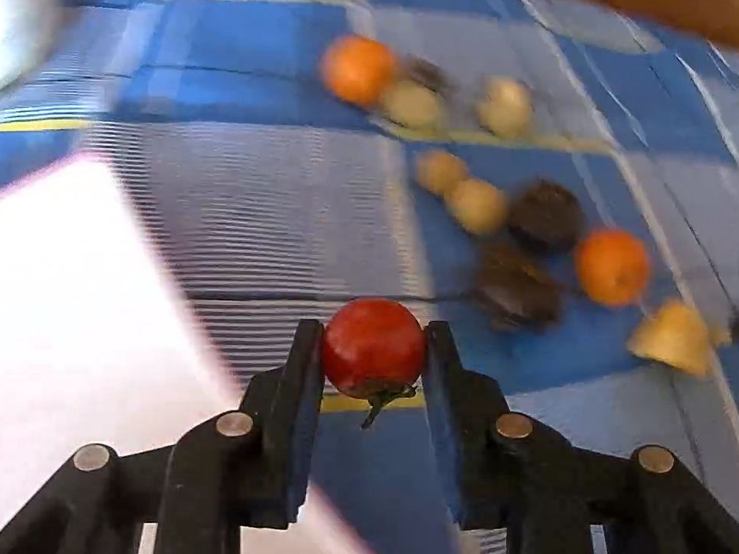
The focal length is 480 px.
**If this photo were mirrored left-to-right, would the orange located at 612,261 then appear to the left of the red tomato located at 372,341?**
yes

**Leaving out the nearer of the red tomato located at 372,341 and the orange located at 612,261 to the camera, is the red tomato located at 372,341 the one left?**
no

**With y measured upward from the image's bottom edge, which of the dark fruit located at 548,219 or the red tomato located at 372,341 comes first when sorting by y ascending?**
the red tomato

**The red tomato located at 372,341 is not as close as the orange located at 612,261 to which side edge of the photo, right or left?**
right

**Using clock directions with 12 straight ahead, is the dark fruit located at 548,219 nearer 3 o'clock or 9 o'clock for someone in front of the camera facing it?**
9 o'clock

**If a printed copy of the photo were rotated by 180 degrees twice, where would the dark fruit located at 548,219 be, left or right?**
right

